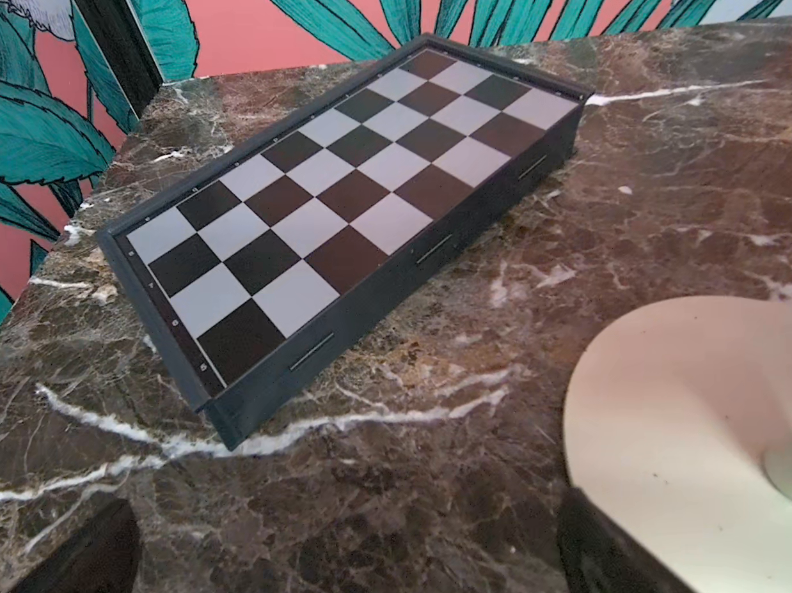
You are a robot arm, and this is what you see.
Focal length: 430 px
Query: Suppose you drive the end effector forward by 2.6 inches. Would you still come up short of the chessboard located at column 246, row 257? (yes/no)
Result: yes
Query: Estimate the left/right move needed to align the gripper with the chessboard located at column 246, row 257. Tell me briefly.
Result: From here, 1.8 inches to the left.
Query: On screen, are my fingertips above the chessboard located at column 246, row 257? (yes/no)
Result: No.
